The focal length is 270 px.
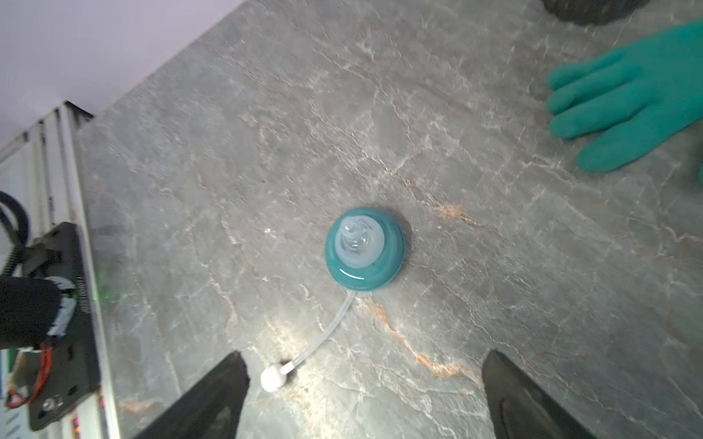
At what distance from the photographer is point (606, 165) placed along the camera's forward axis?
0.192 meters

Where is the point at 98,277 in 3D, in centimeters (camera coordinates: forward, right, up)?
(30.8, -27.9, -6.0)

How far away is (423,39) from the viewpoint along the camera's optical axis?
28.3 centimetres

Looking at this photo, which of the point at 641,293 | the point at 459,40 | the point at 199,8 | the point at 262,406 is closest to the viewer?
the point at 641,293

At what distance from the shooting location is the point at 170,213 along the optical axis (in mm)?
307

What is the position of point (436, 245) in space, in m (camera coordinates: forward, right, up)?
(0.217, 0.071, -0.020)

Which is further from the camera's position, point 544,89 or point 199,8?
point 199,8

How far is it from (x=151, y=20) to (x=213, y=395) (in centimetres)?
50.8

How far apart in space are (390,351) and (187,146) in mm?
317

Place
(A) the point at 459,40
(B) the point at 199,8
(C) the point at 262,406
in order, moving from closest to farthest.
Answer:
(C) the point at 262,406 → (A) the point at 459,40 → (B) the point at 199,8

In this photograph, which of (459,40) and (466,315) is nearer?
(466,315)

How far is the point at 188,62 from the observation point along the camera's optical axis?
383 millimetres

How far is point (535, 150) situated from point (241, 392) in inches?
9.99

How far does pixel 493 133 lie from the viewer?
232mm

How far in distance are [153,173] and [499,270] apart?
1.271ft

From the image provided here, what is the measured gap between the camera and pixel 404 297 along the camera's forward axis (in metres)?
0.213

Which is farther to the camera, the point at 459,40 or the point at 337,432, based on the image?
the point at 459,40

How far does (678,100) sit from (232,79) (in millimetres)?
433

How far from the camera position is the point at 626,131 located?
18.7 cm

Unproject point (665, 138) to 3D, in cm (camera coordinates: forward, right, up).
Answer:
(18.9, 23.7, 5.7)

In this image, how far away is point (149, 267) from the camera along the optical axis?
0.292 m

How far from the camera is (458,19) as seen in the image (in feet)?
0.915

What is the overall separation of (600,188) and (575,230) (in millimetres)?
38
